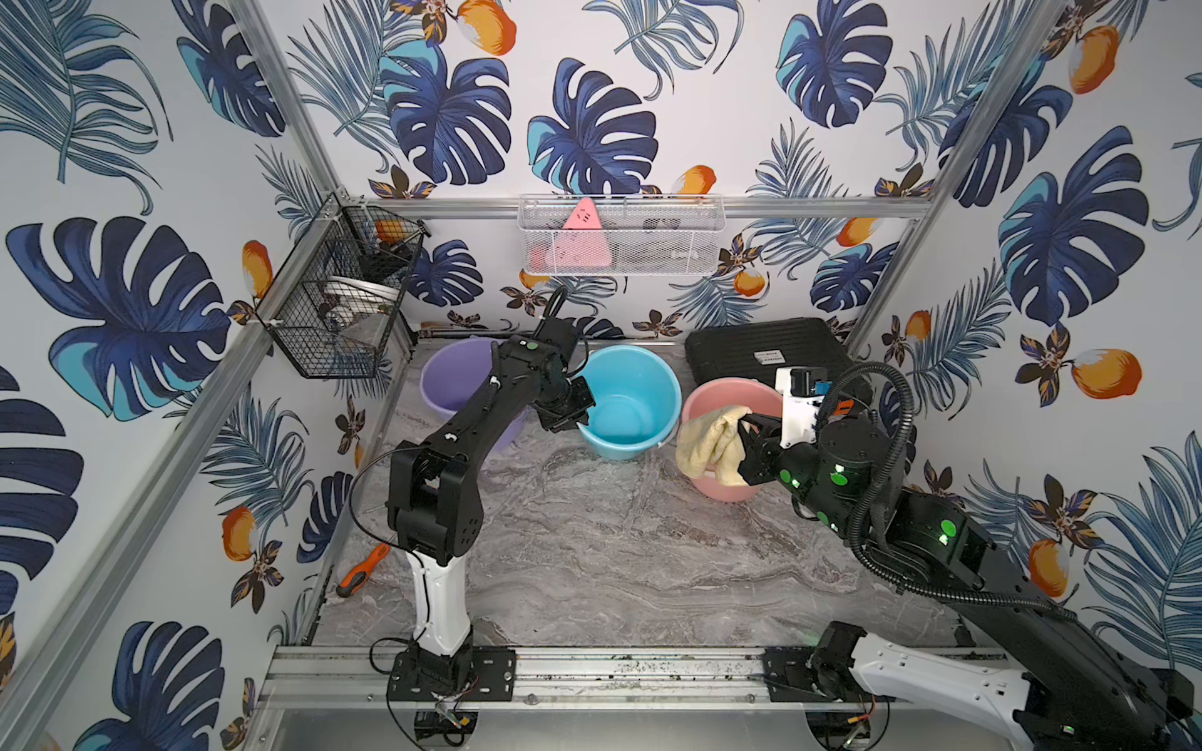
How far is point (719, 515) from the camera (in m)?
0.939
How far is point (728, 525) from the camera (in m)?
0.930
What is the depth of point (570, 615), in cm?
82.3
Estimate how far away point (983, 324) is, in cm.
83.1
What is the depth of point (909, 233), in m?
0.991
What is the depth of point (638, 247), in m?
0.969
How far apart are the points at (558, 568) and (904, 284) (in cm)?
98.9
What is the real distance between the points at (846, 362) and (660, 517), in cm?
58.7
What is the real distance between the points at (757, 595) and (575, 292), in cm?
77.0
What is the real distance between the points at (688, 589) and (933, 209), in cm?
89.1
